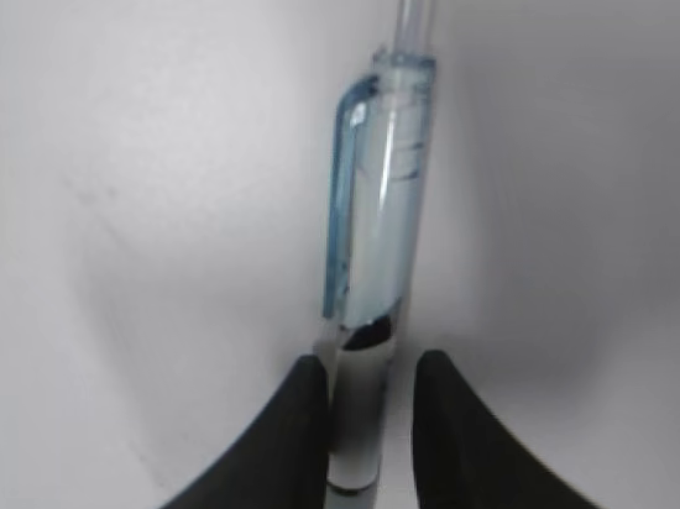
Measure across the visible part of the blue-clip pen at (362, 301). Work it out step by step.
Actual size ≈ 8.3 cm
Edge pixels: (341, 489), (391, 48)
Size in the image = sqrt((391 - 341)^2 + (489 - 48)^2) = 444 px
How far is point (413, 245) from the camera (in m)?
0.112
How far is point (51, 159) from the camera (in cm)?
10.4
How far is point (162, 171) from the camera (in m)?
0.106
